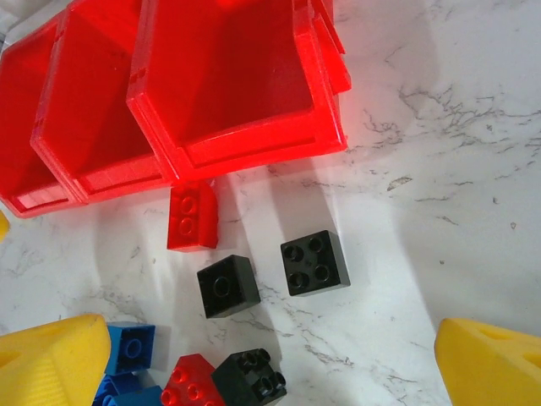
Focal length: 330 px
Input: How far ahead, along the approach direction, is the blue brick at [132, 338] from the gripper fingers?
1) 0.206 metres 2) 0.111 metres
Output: 2
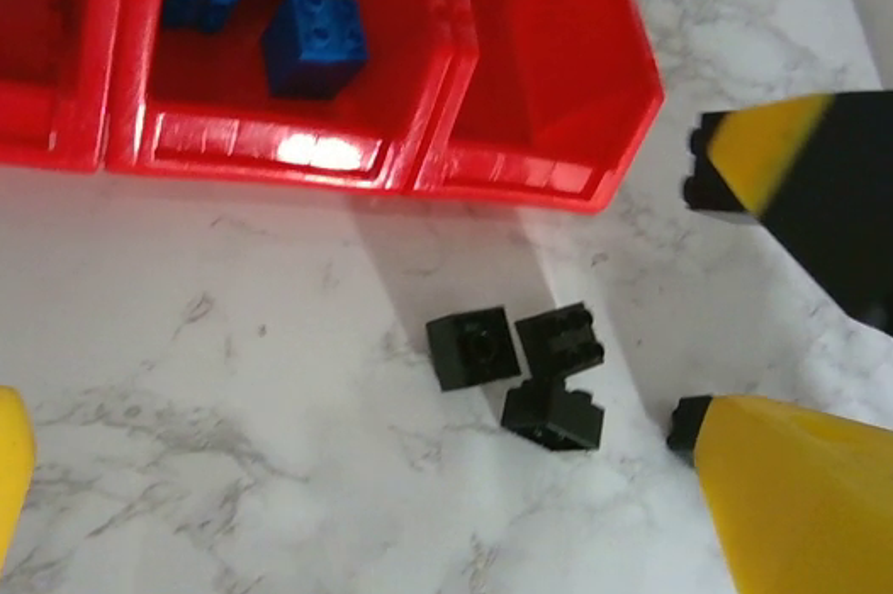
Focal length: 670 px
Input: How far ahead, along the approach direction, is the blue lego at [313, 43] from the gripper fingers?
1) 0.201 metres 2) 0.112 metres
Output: 1
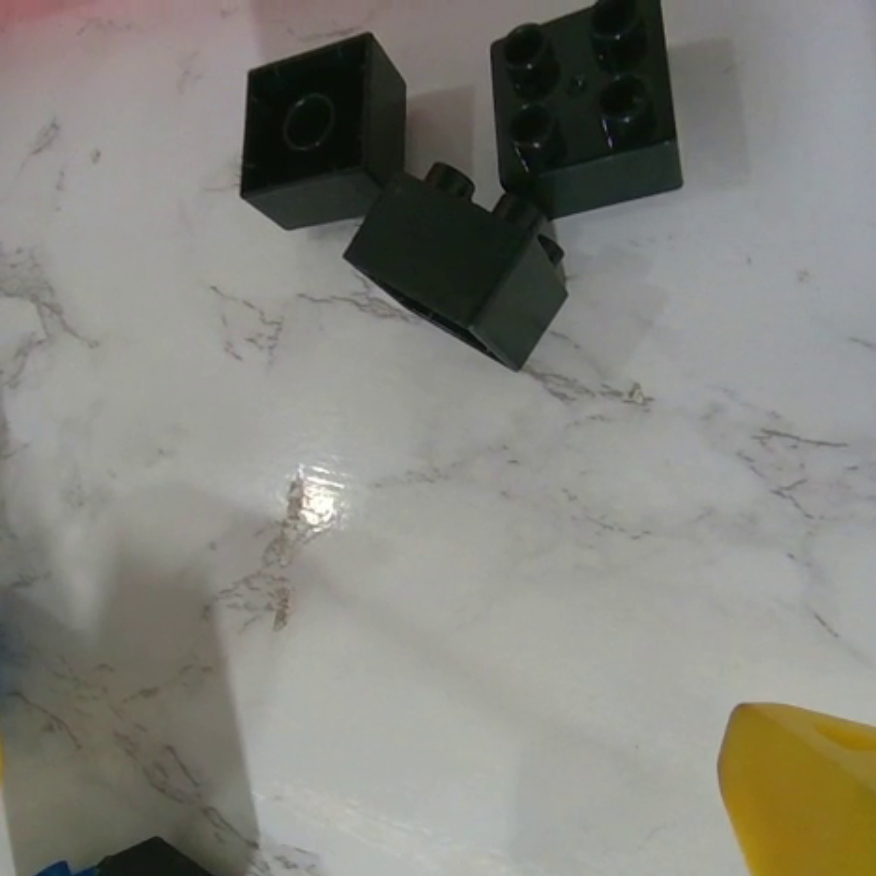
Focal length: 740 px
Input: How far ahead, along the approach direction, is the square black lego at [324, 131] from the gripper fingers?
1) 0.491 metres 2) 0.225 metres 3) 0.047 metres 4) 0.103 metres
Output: 4
